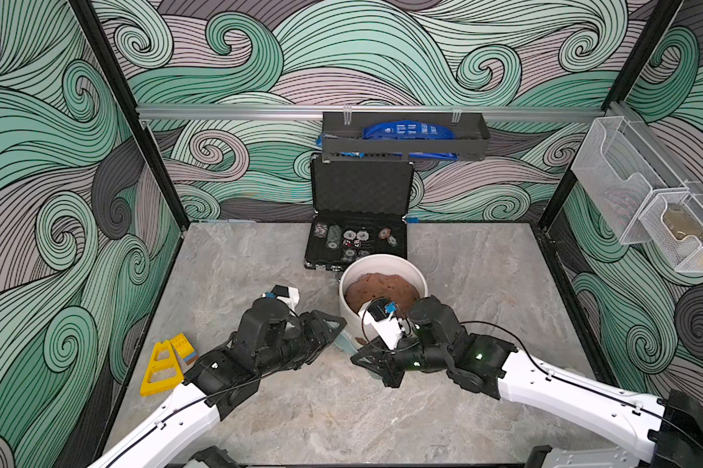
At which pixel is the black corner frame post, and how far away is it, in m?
(174, 205), 1.195 m
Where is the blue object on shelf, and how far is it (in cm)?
(372, 131), 94.9 cm
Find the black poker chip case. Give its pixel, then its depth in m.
(361, 205), 1.179 m
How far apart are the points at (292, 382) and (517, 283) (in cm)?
68.4
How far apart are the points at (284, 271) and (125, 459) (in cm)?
69.9
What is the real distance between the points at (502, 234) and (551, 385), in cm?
78.3
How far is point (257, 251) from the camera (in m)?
1.164
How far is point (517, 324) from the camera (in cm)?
100.3
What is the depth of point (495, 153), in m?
1.074
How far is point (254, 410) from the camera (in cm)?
85.7
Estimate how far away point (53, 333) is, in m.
0.726
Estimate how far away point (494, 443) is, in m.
0.814
